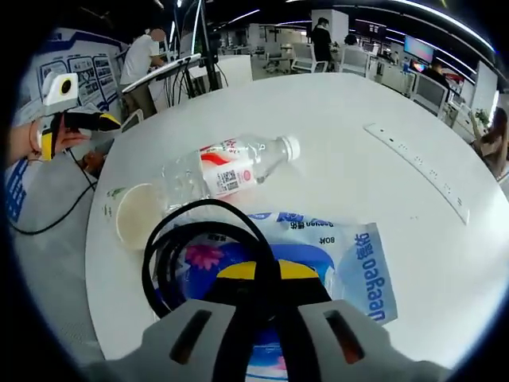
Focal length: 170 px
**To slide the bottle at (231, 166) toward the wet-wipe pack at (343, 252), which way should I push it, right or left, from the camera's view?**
right

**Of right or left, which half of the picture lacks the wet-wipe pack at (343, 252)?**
left

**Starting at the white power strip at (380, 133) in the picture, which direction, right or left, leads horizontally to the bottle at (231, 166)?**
left

